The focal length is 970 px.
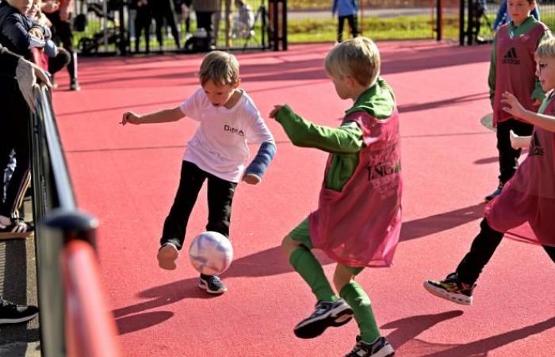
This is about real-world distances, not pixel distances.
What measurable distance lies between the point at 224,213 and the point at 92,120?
6989mm

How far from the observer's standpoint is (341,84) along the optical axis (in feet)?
14.2

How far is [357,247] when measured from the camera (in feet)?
14.2

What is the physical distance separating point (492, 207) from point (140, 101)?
9.76 meters

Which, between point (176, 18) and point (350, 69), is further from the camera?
point (176, 18)

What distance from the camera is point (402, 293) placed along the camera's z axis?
5.73 metres

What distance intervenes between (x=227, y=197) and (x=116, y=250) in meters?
1.30

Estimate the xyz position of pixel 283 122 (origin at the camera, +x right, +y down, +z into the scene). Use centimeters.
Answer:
(2, -22, 389)

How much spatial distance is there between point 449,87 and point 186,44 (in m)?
8.71

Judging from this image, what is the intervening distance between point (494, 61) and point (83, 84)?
1001 cm

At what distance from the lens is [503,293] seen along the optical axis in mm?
5680

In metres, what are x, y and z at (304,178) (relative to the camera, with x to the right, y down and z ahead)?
(0.25, 0.00, 8.94)

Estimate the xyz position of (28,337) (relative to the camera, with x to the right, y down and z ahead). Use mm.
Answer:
(-1292, 826, 5059)

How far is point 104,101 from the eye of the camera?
46.8 feet

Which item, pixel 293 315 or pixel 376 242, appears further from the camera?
pixel 293 315

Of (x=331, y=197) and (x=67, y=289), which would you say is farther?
(x=331, y=197)

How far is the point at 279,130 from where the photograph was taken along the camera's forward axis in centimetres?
1159

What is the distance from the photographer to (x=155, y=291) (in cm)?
586

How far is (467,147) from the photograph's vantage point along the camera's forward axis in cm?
1024

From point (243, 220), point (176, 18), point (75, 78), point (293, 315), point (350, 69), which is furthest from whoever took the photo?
point (176, 18)

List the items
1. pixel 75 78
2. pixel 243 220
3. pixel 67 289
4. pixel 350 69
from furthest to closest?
pixel 75 78
pixel 243 220
pixel 350 69
pixel 67 289

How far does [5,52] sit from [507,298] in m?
3.28

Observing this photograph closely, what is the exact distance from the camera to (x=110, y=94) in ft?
49.3
